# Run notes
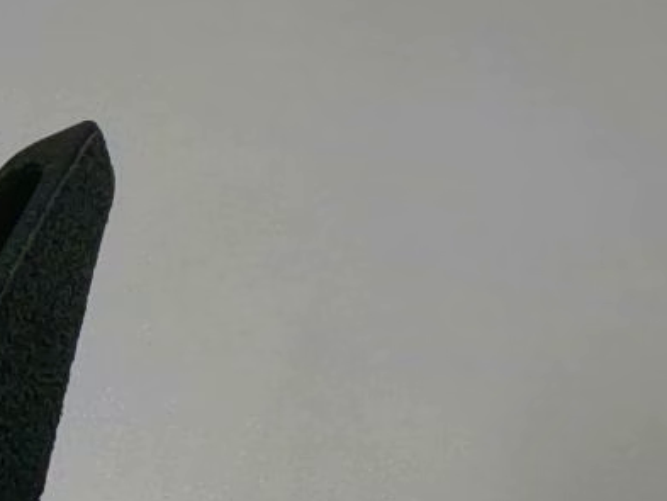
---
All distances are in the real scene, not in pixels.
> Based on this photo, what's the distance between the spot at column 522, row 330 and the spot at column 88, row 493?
roughly 10.8 cm
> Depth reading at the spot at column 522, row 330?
Looks like 27.3 cm.
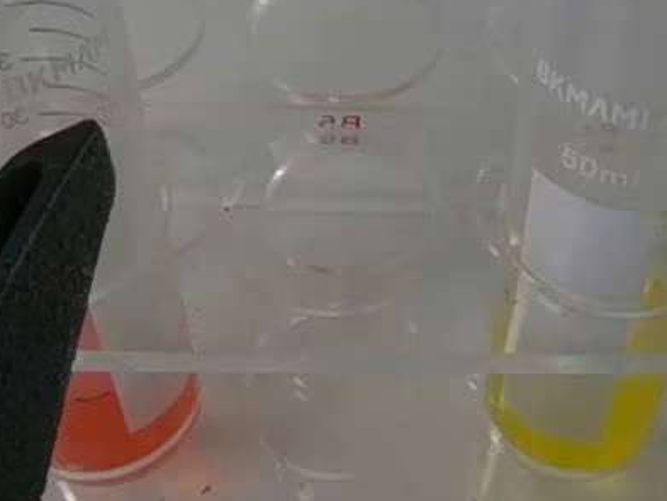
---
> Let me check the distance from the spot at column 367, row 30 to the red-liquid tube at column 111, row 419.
Close to 13.6 cm.
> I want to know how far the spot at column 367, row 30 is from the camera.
That's 28.4 cm.
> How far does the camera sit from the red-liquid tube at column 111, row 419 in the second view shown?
Depth: 18.8 cm.
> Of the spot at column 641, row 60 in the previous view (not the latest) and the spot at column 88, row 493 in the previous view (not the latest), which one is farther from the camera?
The spot at column 641, row 60 in the previous view (not the latest) is further.
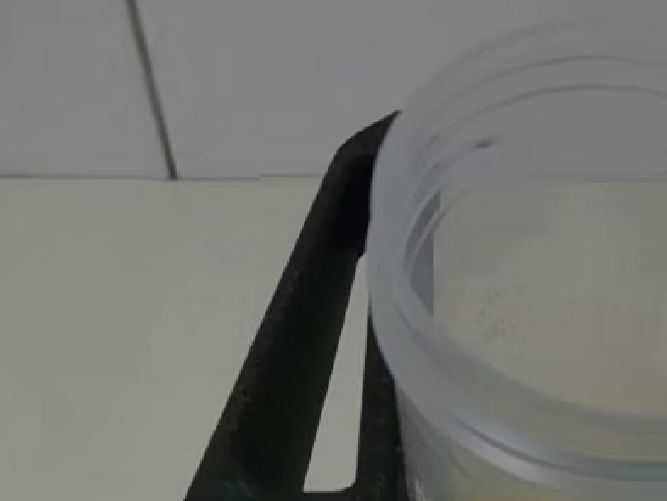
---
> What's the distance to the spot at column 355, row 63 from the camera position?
The spot at column 355, row 63 sits about 41.2 cm away.
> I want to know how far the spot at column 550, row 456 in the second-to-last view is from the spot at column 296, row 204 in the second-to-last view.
My estimate is 8.3 cm.
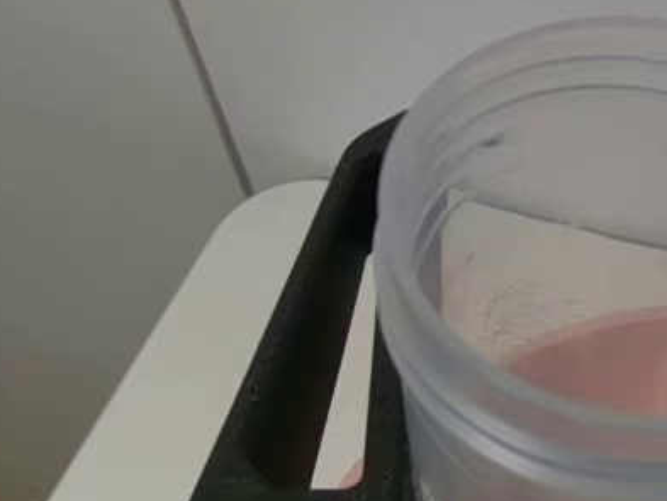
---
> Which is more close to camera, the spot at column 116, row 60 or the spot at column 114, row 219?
The spot at column 116, row 60.
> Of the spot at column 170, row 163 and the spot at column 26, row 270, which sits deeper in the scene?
The spot at column 26, row 270 lies farther out.
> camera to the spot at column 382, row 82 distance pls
Close to 30.8 cm.
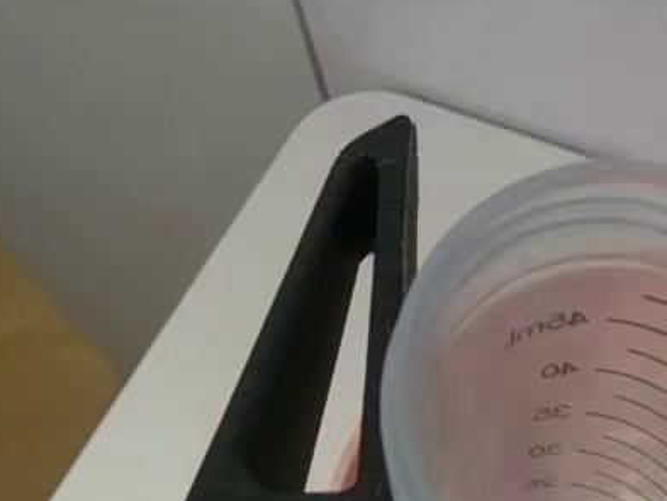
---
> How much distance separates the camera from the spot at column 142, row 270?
It's roughly 79.4 cm from the lens.
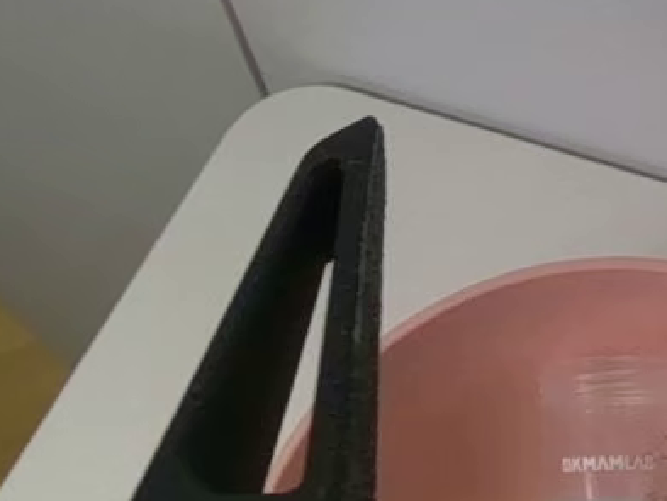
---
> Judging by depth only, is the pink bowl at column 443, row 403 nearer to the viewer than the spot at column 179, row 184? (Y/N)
Y
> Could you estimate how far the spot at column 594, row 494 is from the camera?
Roughly 22.7 cm from the viewpoint.
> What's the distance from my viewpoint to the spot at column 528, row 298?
Roughly 23.6 cm from the viewpoint.
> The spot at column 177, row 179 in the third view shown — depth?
Estimated at 47.0 cm.
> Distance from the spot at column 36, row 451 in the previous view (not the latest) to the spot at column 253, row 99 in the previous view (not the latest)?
About 86.1 cm.
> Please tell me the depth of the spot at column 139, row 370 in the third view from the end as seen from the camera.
Close to 34.1 cm.
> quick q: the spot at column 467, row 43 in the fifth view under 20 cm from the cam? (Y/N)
N
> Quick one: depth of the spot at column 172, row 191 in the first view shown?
Roughly 31.2 cm from the viewpoint.
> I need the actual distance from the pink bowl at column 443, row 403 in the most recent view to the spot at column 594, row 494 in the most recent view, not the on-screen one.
~4.1 cm
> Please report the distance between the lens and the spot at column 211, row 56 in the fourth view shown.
It's roughly 33.0 cm from the lens.
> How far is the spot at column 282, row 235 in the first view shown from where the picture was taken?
29.9 cm.
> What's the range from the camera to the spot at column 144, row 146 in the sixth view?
Maybe 50.5 cm.
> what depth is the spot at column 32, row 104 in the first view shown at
Around 34.0 cm.
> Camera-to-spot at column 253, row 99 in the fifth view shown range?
The spot at column 253, row 99 in the fifth view shown sits about 47.2 cm away.
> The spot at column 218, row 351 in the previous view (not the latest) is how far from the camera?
Its depth is about 38.2 cm.
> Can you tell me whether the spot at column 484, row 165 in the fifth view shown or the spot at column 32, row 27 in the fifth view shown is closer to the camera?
The spot at column 484, row 165 in the fifth view shown, by the look of it.
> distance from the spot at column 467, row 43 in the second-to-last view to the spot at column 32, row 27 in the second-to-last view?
About 25.1 cm apart.
